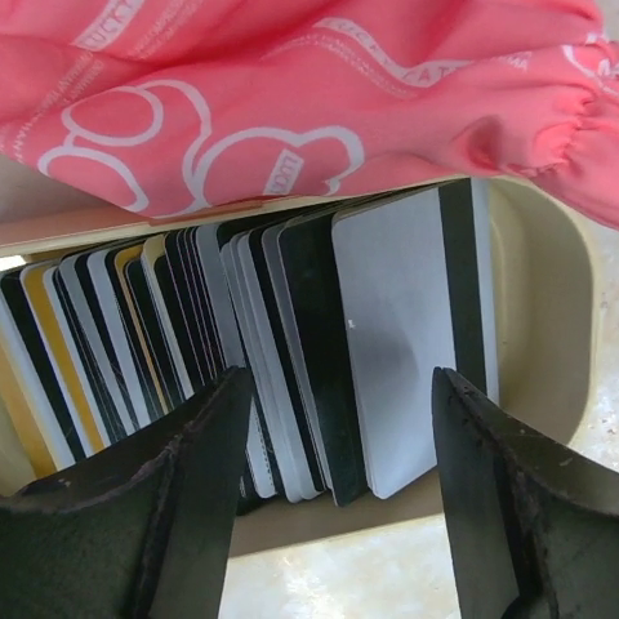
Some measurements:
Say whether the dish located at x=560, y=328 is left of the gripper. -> nope
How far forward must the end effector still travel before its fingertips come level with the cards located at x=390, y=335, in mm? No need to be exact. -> 10 millimeters
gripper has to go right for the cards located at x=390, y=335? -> yep
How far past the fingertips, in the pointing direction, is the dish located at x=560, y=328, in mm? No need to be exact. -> 21 millimeters
